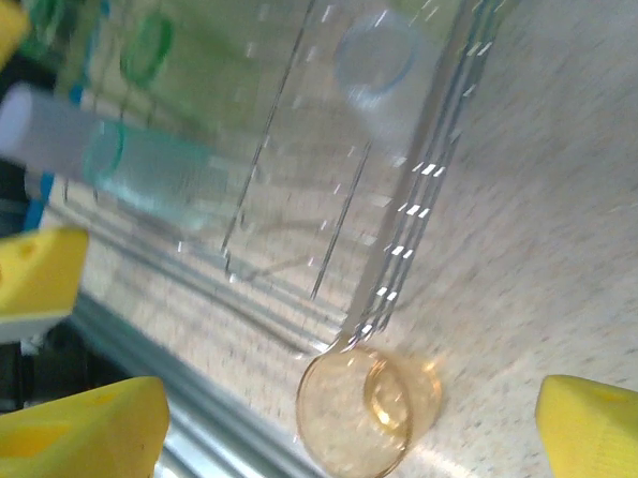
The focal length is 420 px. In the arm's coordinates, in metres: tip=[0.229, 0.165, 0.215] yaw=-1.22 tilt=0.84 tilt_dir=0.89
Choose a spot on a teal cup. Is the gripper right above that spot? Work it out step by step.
Teal cup: at (150, 168)
Going straight down, the gripper lands at: (511, 359)
Gap right in the picture ≈ -0.232 m
Gap up in the picture ≈ 0.143 m
Picture right, in the arm's axes = (cos(yaw), sin(yaw)) = (cos(-1.22), sin(-1.22)) = (0.344, -0.939)
Picture up, in the arm's axes = (-sin(yaw), cos(yaw)) = (0.939, 0.344)
Move = gap right × picture right + gap up × picture up = -0.232 × (0.344, -0.939) + 0.143 × (0.939, 0.344) = (0.054, 0.267) m
Target = tip + move = (0.229, 0.165) + (0.054, 0.267) = (0.283, 0.432) m
Length of the move = √(0.054² + 0.267²) = 0.272 m
Lined up (within 0.02 m)? 0.272 ≥ 0.02, so no
